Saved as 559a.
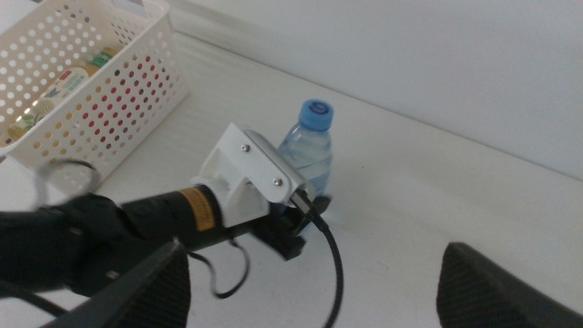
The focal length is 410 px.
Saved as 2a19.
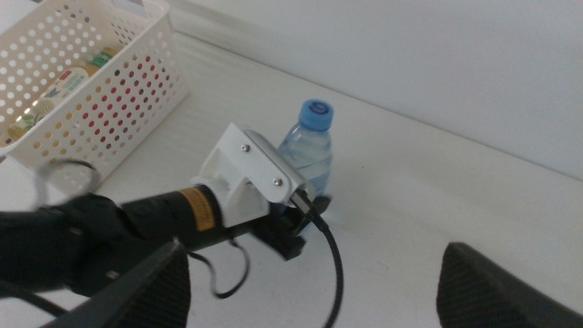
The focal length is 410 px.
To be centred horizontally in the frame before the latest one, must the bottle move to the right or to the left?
right
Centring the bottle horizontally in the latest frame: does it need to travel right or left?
right
